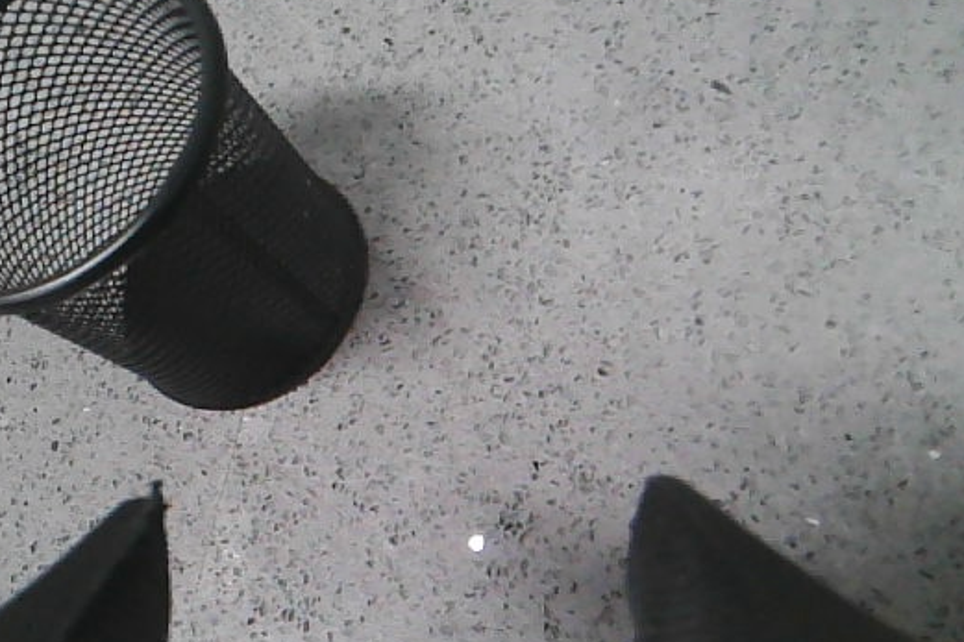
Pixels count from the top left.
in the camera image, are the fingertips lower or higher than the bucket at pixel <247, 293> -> lower
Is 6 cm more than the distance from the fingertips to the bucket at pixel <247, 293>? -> no
